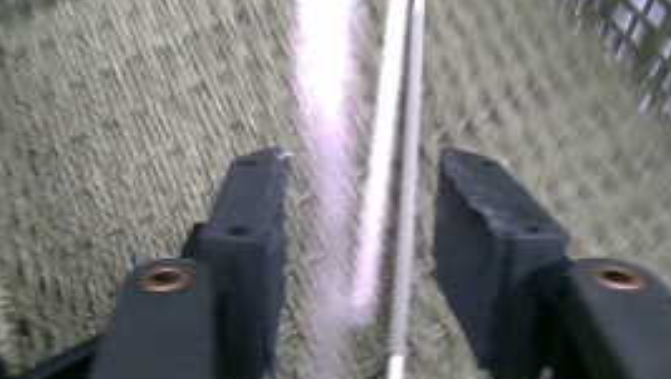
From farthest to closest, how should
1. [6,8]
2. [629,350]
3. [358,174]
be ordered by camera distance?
[6,8]
[358,174]
[629,350]

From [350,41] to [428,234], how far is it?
98 millimetres

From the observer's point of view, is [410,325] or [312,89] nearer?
[410,325]

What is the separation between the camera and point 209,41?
249mm

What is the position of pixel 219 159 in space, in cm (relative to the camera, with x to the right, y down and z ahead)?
(-4.8, -1.2, 22.5)

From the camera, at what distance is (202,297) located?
7.0 cm

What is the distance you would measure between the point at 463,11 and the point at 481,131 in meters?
0.065

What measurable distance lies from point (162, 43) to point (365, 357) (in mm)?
165

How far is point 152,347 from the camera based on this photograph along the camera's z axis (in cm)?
6.2

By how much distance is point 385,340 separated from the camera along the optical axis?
7.81 inches

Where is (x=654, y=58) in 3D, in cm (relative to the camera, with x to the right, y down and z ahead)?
(13.7, -5.6, 23.7)

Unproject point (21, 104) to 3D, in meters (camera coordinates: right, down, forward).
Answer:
(-0.136, -0.037, 0.231)

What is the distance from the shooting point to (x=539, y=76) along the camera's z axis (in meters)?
0.244

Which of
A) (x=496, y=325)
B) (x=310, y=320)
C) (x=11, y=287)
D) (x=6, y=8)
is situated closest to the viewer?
(x=496, y=325)

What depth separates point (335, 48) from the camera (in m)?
0.249

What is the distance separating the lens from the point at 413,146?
0.744 feet

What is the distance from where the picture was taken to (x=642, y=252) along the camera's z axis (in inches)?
8.33

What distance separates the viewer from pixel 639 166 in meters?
0.227

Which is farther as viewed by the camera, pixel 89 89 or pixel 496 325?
pixel 89 89

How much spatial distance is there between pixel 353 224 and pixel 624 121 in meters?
0.127

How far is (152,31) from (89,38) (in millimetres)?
29

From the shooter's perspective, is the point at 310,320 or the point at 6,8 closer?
the point at 310,320

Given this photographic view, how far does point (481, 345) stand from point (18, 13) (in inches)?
10.34
